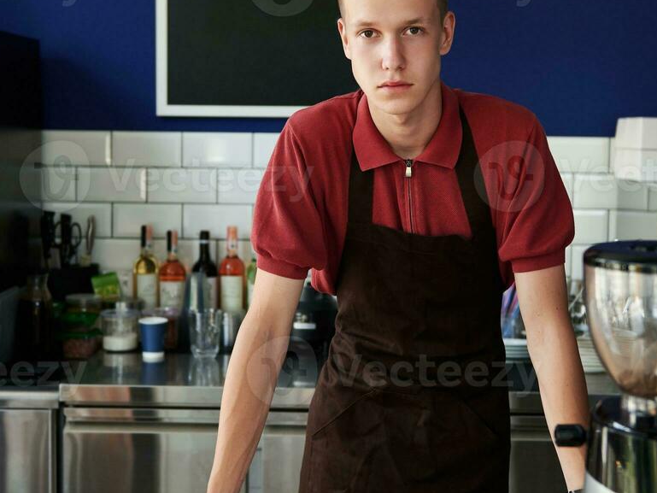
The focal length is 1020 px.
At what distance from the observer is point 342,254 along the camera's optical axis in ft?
6.98

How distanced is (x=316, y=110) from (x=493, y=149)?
1.19 feet

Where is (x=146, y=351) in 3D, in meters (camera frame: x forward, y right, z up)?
(3.26, -0.58, -0.33)

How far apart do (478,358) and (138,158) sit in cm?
179

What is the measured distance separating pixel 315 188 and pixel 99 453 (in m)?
1.36

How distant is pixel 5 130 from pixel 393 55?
1810mm

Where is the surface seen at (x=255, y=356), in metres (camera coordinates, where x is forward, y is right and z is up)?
(1.78, -0.13, -0.19)

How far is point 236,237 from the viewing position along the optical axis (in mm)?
3505

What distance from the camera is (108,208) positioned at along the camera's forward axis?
3.57 meters

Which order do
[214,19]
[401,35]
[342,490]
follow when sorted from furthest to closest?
[214,19] → [342,490] → [401,35]

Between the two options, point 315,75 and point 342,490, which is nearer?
point 342,490

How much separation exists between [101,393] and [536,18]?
189 centimetres

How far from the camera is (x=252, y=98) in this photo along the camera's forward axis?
3.51m

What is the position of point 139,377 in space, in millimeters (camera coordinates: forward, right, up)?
(3059, -561, -387)

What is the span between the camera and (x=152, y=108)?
355cm

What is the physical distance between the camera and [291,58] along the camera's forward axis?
11.4ft

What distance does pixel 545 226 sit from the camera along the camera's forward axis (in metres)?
1.85

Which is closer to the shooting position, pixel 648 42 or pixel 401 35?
pixel 401 35

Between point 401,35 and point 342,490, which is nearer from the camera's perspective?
point 401,35

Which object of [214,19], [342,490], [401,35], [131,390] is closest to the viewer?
[401,35]

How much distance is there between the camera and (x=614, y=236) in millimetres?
3516

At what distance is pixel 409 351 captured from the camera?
2.14 metres

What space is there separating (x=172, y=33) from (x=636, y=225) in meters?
1.70
